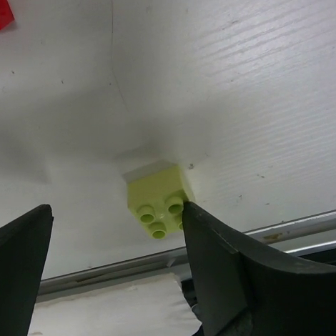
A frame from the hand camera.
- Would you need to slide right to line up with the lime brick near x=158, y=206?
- yes
